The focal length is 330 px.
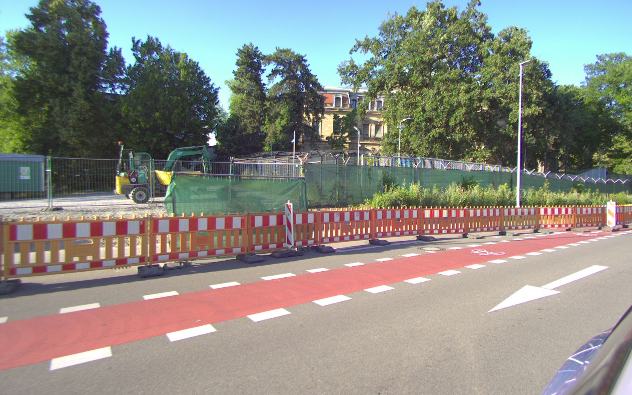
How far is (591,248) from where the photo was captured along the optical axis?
9454 mm

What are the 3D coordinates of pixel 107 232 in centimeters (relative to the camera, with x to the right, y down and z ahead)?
(-389, 63, 618)

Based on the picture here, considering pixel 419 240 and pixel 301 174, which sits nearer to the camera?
pixel 419 240

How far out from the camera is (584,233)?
13162 millimetres

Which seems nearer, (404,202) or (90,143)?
(404,202)

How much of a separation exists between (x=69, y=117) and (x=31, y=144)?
4216 millimetres

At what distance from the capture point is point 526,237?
11.7 m

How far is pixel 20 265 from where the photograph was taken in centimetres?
658

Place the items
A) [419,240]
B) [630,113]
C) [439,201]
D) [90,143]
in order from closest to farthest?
[419,240] → [439,201] → [90,143] → [630,113]

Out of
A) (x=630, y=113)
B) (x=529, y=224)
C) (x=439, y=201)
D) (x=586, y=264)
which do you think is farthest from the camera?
(x=630, y=113)

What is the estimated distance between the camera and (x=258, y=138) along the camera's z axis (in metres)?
58.0

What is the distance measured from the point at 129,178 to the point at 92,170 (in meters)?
15.4

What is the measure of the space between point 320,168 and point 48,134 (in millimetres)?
25829

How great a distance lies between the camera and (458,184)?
20.9m

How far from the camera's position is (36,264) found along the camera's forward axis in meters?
6.61

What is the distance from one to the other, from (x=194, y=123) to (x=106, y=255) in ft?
74.6

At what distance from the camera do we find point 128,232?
6407 mm

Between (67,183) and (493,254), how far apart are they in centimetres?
3125

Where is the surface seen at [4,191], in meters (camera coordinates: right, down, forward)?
(-20.79, -0.36, 21.99)

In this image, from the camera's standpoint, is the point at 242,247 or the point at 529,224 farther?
the point at 529,224

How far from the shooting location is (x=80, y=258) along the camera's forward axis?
719cm

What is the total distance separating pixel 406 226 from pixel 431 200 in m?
3.57

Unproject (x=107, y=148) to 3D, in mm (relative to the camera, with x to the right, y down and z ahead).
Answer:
(-18453, -4172, 29171)
